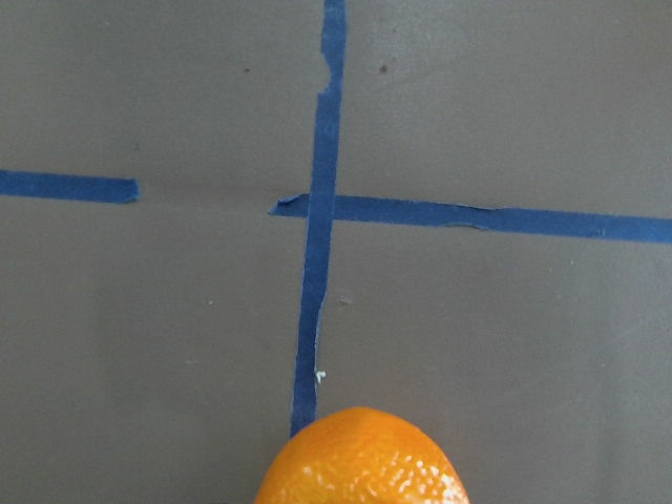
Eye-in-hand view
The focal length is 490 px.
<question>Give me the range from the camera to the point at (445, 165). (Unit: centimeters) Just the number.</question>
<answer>19</answer>
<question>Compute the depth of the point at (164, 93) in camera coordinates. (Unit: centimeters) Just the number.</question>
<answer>19</answer>
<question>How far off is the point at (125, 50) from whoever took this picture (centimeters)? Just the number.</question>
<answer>19</answer>
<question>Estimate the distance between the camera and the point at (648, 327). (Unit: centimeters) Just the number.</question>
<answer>19</answer>
